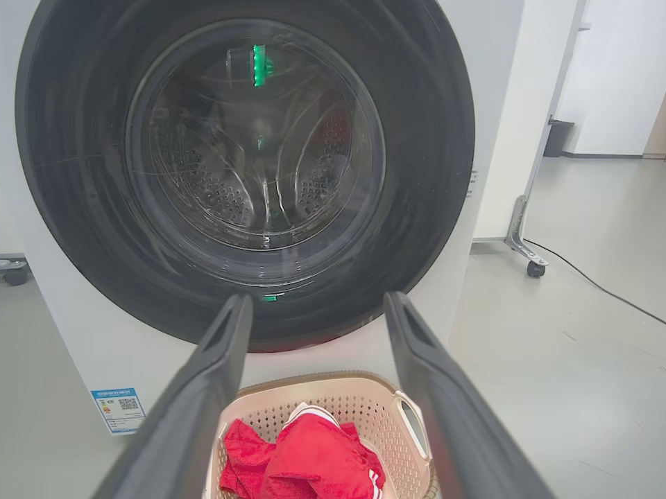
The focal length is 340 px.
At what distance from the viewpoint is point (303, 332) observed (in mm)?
439

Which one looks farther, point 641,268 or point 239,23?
point 641,268

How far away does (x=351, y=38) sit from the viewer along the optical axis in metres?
0.33

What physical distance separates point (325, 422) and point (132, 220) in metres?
0.36

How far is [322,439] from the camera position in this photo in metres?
0.43

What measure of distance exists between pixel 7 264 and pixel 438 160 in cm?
128.8

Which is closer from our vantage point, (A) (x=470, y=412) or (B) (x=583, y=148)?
(A) (x=470, y=412)

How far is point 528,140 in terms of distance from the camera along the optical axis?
3.481 ft

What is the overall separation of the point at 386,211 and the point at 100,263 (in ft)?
1.10

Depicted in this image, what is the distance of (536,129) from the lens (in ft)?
3.44

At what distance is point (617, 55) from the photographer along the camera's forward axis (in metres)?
2.59

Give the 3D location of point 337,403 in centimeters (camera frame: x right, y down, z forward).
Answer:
(0.8, 24.6, 52.4)

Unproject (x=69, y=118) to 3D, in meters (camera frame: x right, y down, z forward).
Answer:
(-0.253, -0.127, 0.310)

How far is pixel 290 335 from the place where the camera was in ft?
1.44

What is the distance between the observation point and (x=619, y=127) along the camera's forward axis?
9.210 ft

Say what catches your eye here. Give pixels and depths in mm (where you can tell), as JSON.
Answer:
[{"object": "caster", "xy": [536, 269], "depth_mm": 1120}, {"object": "holed steel drum", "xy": [229, 202], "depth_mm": 441}, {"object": "cable", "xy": [632, 305]}]

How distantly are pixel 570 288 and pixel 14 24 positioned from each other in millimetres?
1332

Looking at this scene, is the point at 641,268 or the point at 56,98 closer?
the point at 56,98
